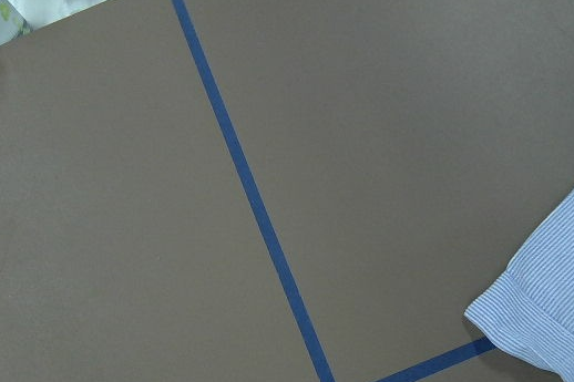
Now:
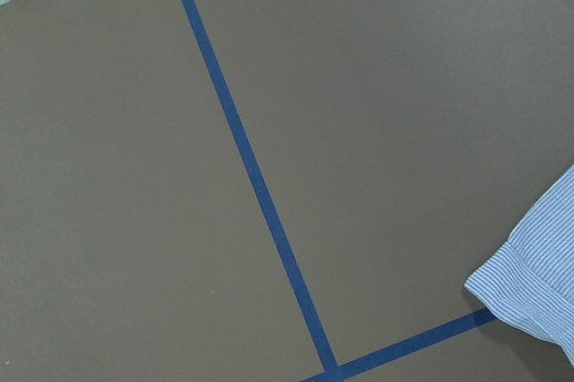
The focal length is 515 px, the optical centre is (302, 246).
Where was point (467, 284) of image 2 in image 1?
[466, 313]
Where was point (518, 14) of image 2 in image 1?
[514, 44]
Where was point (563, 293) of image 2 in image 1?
[562, 322]
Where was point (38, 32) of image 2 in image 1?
[45, 67]
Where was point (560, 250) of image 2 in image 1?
[558, 279]
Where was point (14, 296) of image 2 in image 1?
[24, 327]
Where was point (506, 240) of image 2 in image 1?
[505, 269]
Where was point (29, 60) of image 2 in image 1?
[37, 95]
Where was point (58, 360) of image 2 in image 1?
out of view
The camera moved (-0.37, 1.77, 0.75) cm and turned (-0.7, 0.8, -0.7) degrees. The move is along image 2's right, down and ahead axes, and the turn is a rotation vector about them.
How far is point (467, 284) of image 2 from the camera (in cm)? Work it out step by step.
In image 1: (466, 313)
Lens distortion: small
Without the rotation = (466, 313) rotated by (0.7, -0.8, 0.7) degrees = (457, 308)
Shift in y = 308 - 284 = 24 px
Pixels from centre = 308 - 246 = 62 px
Depth = (focal length * move down - pixels from centre * move ahead) / shift = (515 * 1.77 - 62 * 0.75) / 24 = (911.55 - 46.5) / 24 = 865.05 / 24 = 36.0 cm
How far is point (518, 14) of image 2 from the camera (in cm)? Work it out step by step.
In image 1: (514, 44)
Lens distortion: small
Without the rotation = (514, 44) rotated by (0.7, -0.8, 0.7) degrees = (509, 40)
Shift in y = 40 - 14 = 26 px
Pixels from centre = 40 - 246 = -206 px
Depth = (focal length * move down - pixels from centre * move ahead) / shift = (515 * 1.77 - (-206) * 0.75) / 26 = (911.55 - (-154.5)) / 26 = 1066.05 / 26 = 41.0 cm
